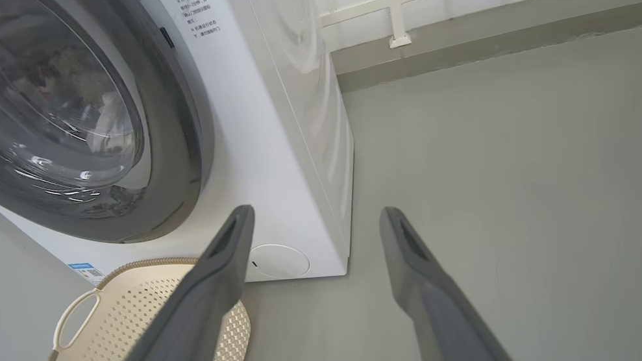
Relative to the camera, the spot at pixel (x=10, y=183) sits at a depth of 16.8 inches.
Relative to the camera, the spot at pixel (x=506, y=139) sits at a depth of 26.1 inches.
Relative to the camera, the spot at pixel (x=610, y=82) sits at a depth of 27.0 inches.
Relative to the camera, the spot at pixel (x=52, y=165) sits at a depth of 17.5 inches.
